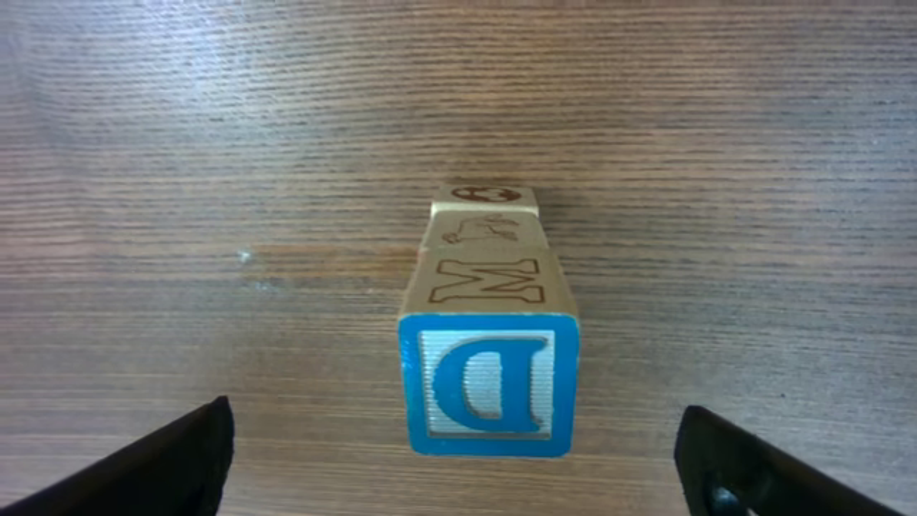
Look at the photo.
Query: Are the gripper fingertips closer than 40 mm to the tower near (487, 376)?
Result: Yes
